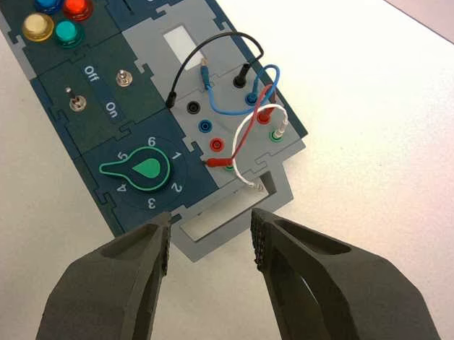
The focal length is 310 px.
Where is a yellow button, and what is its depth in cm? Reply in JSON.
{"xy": [37, 26], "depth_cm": 32.0}
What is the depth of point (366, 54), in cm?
42.7
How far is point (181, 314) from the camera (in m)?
0.362
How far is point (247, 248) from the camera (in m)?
0.377
